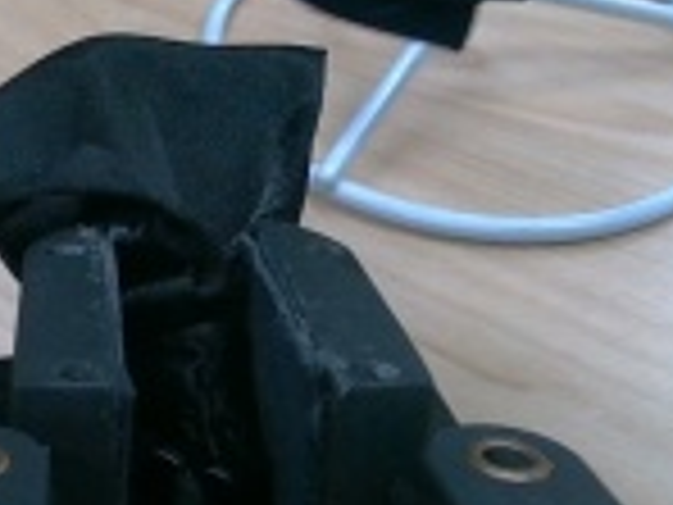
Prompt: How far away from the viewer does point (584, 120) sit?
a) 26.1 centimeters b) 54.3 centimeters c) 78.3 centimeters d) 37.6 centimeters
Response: a

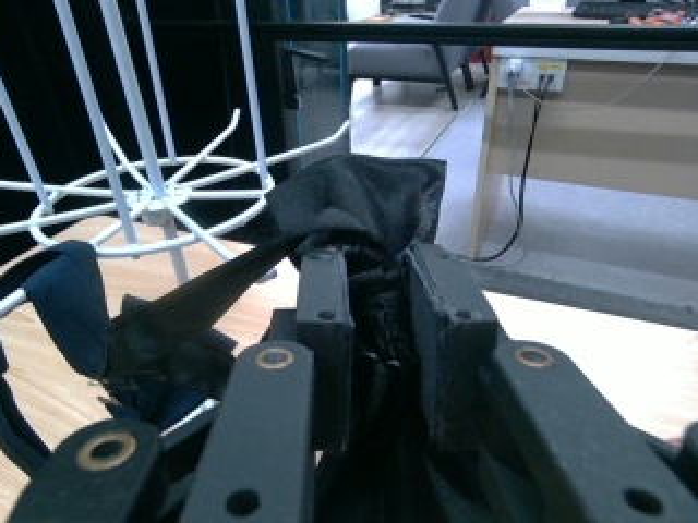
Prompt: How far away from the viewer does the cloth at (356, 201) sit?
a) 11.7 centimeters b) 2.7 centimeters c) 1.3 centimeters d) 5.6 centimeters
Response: a

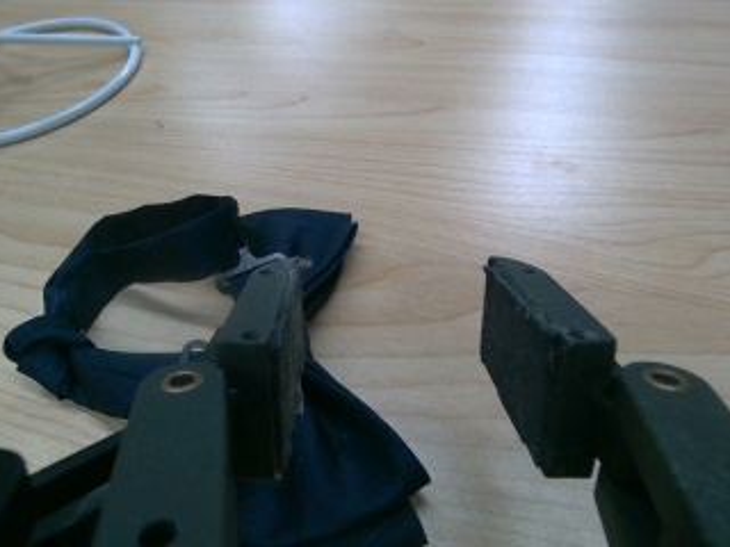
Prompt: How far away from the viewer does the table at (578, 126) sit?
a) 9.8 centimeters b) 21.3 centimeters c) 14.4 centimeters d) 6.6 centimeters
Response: b

